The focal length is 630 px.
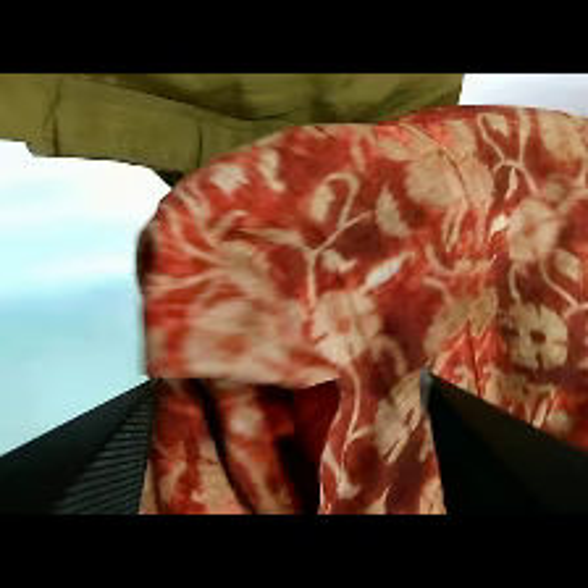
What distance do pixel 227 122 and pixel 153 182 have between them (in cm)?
5.6

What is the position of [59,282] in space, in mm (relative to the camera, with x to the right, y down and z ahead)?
(-113, -12, 332)

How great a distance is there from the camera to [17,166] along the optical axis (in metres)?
0.32

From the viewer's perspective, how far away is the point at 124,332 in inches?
13.71

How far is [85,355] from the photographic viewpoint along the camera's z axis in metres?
0.34

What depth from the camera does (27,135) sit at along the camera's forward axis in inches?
11.88

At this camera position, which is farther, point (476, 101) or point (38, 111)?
point (476, 101)

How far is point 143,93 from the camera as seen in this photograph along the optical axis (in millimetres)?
343

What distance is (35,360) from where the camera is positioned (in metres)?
0.33

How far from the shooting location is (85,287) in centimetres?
33.7

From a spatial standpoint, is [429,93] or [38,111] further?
[429,93]

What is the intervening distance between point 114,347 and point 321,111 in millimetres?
185

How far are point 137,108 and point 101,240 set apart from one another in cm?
7.4

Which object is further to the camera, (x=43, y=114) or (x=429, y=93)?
(x=429, y=93)

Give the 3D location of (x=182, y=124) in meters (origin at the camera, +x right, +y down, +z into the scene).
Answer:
(-0.051, -0.100, 0.350)

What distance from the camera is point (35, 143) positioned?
1.019 ft

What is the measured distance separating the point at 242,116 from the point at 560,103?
0.805 ft

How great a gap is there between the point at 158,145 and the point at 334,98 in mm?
109

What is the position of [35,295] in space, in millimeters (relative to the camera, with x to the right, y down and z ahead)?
(-124, -5, 327)

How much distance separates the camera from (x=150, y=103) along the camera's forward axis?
0.34 m

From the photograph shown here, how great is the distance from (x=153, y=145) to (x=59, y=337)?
11.5 centimetres
